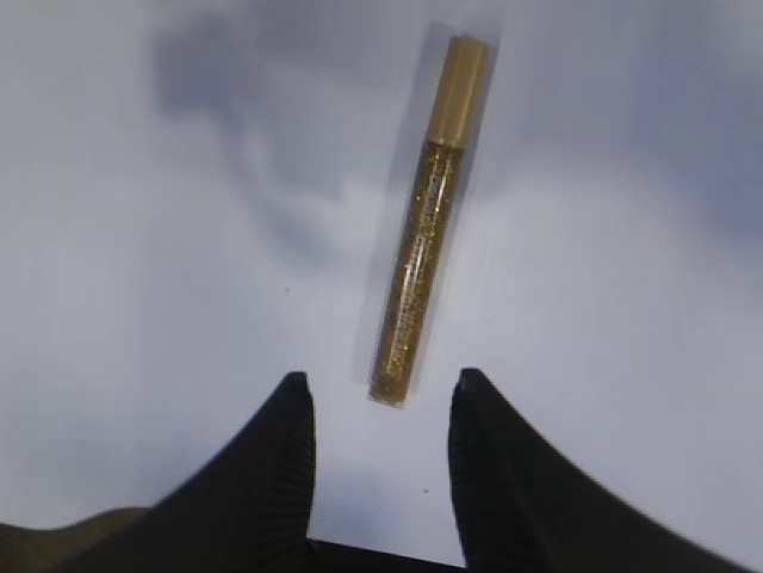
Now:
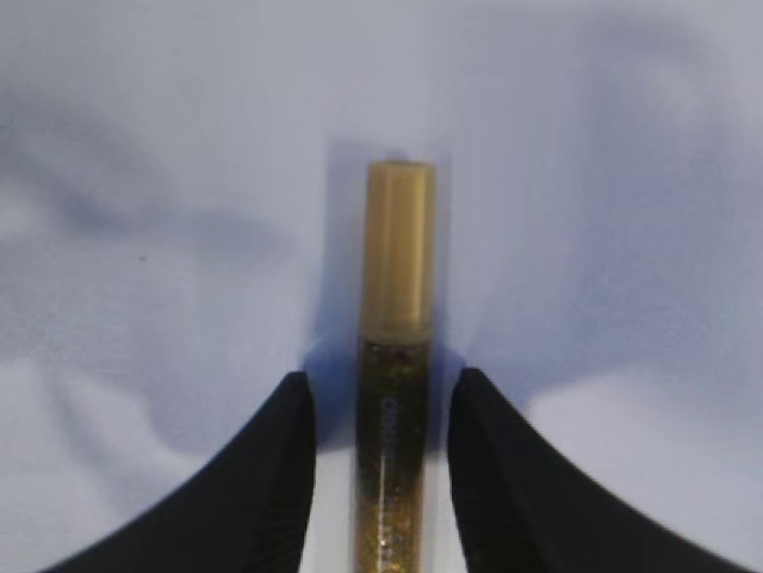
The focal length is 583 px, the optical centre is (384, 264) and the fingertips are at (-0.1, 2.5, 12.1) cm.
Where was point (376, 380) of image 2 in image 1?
[430, 164]
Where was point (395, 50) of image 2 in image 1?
out of view
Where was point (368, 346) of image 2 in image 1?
[429, 144]
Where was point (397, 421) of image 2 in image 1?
[437, 191]
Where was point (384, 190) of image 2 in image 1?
[456, 56]
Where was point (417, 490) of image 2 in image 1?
[440, 238]
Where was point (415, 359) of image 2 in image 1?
[454, 158]
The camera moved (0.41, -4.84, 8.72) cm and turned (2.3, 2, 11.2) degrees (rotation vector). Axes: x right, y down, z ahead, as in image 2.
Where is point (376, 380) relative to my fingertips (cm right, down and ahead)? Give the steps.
Same point in image 1: (430, 164)
Lens distortion: small
With the camera's turn undone = (430, 164) rotated by (-2.3, -2, -11.2) degrees = (392, 183)
Shift in y = 183 - 380 = -197 px
Pixels from centre = 183 - 264 = -81 px
Depth = (focal length × move down - pixels from centre × move ahead) / shift = (583 × (-4.84) - (-81) × 8.72) / (-197) = (-2821.72 - (-706.32)) / (-197) = -2115.4 / (-197) = 10.7 cm
Right of the camera = (x - centre x) × depth / focal length = (376 - 384) × 10.7 / 583 = -0.1 cm
Down from the camera = (y - centre y) × depth / focal length = (380 - 264) × 10.7 / 583 = 2.1 cm
Offset = (right, down, depth) - fingertips = (-0.1, 2.1, 10.7) - (-0.1, 2.5, 12.1) = (0.0, -0.4, -1.4) cm
If I closed now, would that point be between the fingertips? yes
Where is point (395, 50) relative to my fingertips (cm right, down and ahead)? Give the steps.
Same point in image 1: out of view, so can't triangulate
Estimated depth ≈ 10.6 cm
Right of the camera = (x - centre x) × depth / focal length = (395 - 384) × 10.6 / 583 = 0.2 cm
Down from the camera = (y - centre y) × depth / focal length = (50 - 264) × 10.6 / 583 = -3.9 cm
Offset = (right, down, depth) - fingertips = (0.2, -3.9, 10.6) - (-0.1, 2.5, 12.1) = (0.3, -6.4, -1.5) cm
If I closed now, would that point be between the fingertips? no
